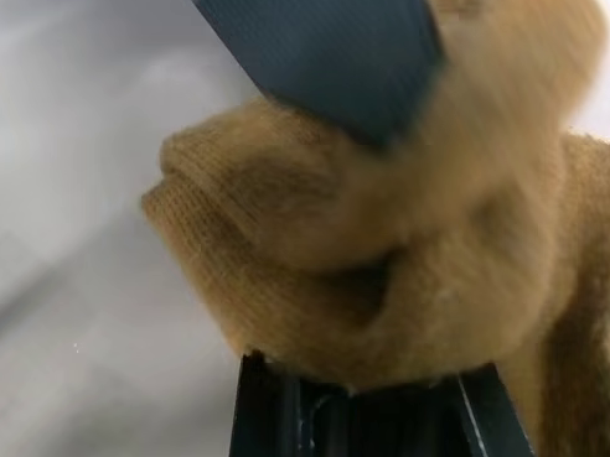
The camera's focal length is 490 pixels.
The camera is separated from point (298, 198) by 6.8 centimeters.
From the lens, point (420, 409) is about 6.2 centimeters away.
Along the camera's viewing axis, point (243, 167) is 7.2 centimeters out.
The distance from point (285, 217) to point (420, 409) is 3.0 centimeters.
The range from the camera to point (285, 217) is 6.7 centimeters.
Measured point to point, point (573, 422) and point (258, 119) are 6.7 centimeters apart.
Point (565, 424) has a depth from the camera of 7.7 centimeters.
